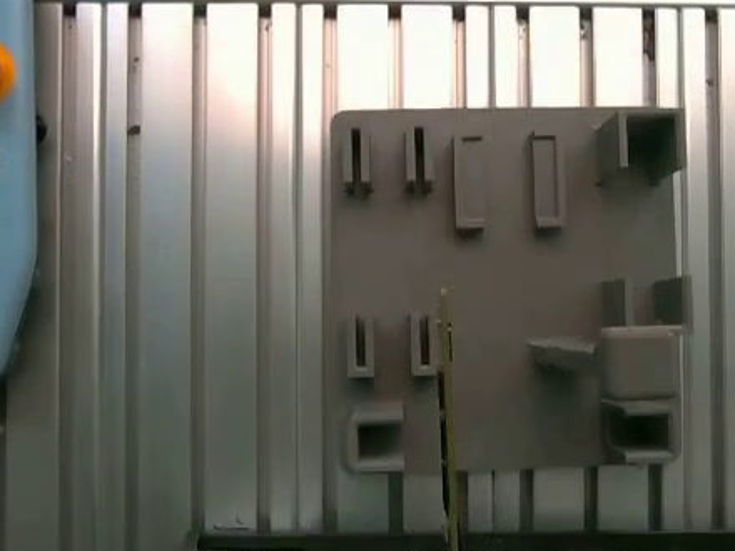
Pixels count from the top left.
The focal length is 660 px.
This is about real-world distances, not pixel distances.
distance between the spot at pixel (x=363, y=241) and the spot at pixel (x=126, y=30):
196mm
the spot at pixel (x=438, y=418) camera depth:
389mm
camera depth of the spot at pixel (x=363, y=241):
400mm
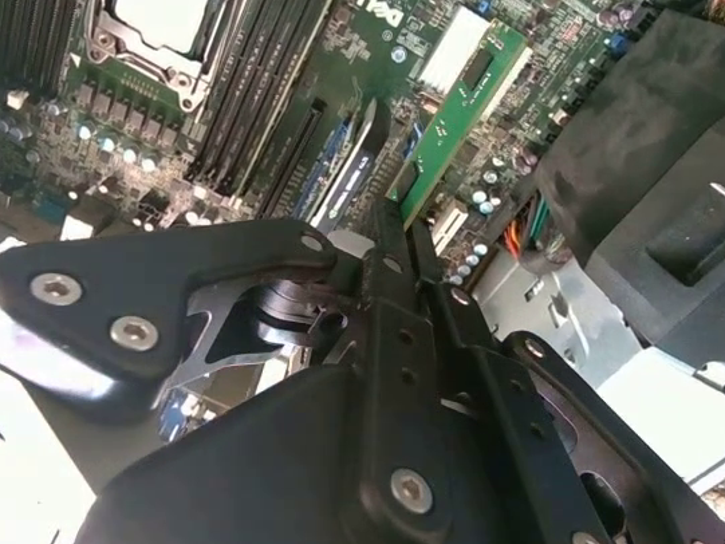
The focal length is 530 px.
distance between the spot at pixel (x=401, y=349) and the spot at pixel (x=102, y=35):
278mm
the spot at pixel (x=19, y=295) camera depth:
69mm
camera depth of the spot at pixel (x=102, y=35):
280mm
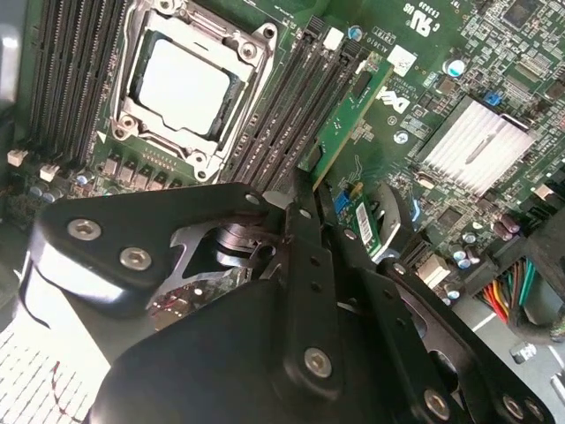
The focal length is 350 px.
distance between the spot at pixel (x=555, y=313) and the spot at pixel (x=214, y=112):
219mm
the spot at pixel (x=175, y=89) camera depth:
192mm
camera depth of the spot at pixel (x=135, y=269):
71mm
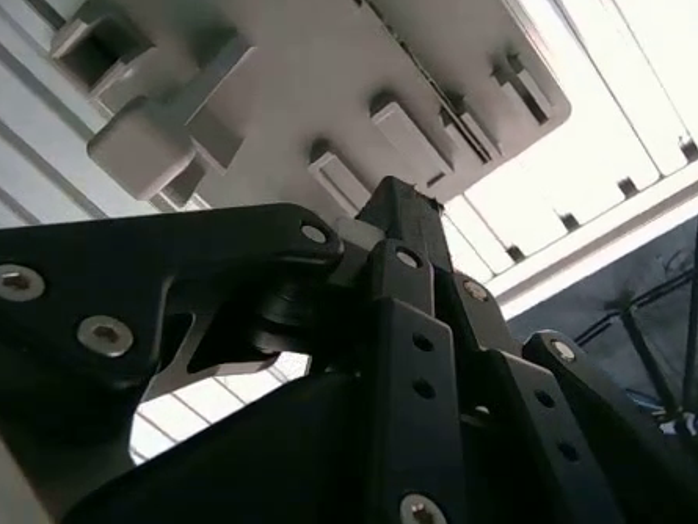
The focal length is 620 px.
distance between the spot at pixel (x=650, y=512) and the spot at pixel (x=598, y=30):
295mm
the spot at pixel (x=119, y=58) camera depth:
306mm
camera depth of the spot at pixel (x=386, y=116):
341mm
